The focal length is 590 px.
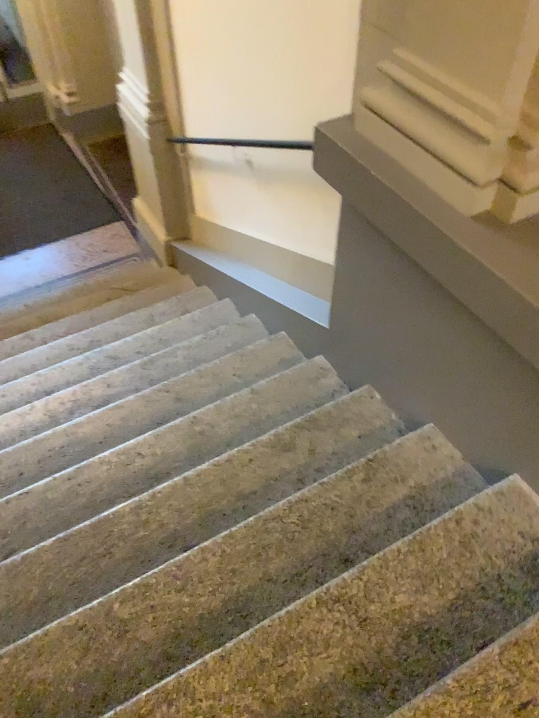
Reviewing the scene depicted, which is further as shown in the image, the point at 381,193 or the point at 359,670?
the point at 381,193

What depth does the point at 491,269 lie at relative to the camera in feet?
4.58

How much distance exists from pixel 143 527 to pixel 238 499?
0.33 meters

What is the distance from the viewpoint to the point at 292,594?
1629 millimetres

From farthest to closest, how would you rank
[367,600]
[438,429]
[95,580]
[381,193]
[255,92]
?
[255,92]
[438,429]
[95,580]
[381,193]
[367,600]

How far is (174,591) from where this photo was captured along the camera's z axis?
1671 mm

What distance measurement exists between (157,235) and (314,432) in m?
2.72

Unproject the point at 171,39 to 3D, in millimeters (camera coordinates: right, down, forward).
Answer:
(-549, -1768, 3363)

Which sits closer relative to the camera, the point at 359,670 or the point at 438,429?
the point at 359,670

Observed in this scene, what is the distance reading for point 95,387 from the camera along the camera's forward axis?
295 cm

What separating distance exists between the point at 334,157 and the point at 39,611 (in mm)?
1645

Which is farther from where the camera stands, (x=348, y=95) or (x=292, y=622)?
(x=348, y=95)

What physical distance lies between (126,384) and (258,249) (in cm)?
102

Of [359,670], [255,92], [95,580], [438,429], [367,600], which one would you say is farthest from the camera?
[255,92]

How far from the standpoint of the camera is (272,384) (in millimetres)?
2619

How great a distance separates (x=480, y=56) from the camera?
1379mm

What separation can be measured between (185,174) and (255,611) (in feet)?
9.70

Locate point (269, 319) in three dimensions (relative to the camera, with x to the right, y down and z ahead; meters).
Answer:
(0.01, -0.16, 3.00)

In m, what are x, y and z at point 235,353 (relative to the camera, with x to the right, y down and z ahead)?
(-0.16, 0.01, 2.98)

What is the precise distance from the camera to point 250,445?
220 cm

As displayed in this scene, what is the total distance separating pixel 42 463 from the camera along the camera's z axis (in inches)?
96.8

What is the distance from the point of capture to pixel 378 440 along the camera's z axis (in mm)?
2160

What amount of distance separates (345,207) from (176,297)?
6.89 feet
